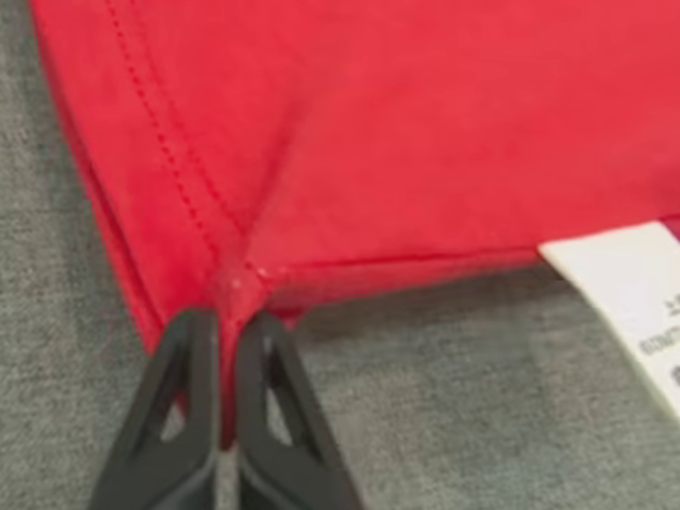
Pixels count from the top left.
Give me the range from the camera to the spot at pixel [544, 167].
6.3 inches from the camera.
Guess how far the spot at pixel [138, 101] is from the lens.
Maybe 5.2 inches.
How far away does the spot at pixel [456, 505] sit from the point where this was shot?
The depth is 5.4 inches.
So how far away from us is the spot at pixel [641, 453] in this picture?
I'd say 6.0 inches.
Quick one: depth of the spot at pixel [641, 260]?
6.0 inches.
